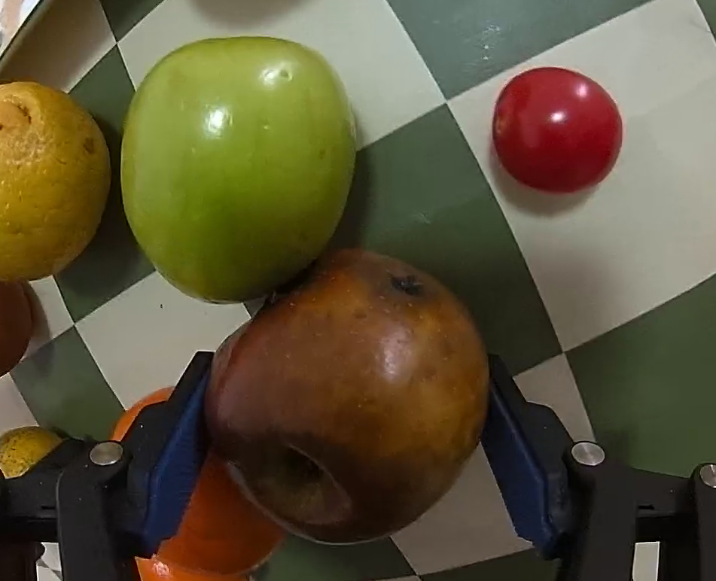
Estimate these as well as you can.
I'd like to know which is nearer the camera: pixel <95, 255> or pixel <599, 464>. Answer: pixel <599, 464>
Please report how much more distance separates the camera from pixel <504, 410> than from the green apple @ <236, 166>. Answer: 2.2 cm
How far back from the lens is the brownish-red apple @ <348, 393>? Answer: 7.8 cm
Is pixel <217, 327> less than 5 cm out from the lens? Answer: no
Please estimate how far pixel <217, 327> lies from the green apple @ <236, 166>. Answer: 6.6 cm
does the camera sit more than 10 cm from pixel <560, 72> Answer: no
Less than 5 cm from the camera: is that where pixel <443, 491> is? Answer: no
What's the as-the-crow-flies distance from pixel <443, 491> to pixel <599, 464>? Answer: 3.2 cm
